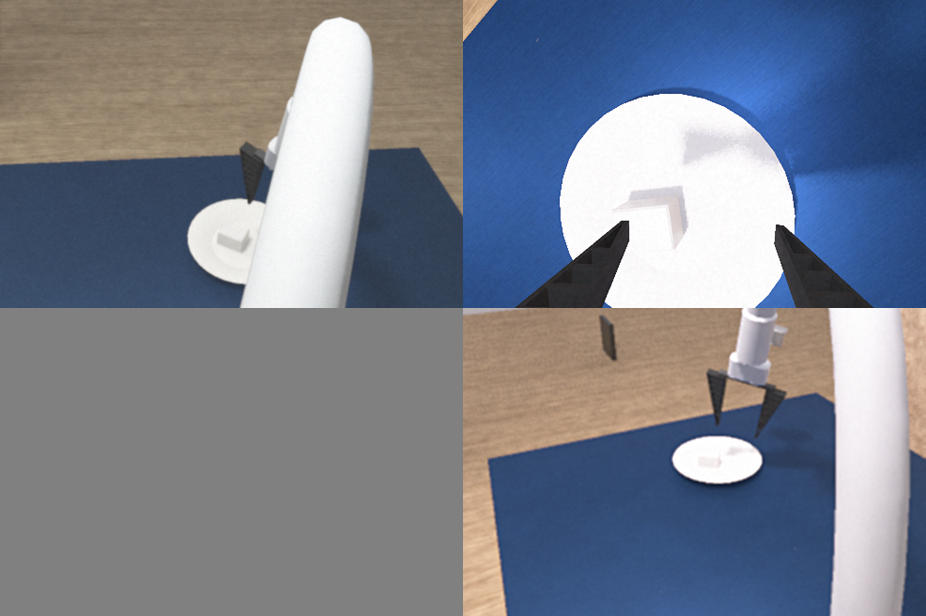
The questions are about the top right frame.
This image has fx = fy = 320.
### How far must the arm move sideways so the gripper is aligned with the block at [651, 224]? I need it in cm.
Left: 3.0 centimeters

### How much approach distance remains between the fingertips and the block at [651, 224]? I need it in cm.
4.2 centimeters

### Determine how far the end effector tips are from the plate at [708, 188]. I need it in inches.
2.5 inches

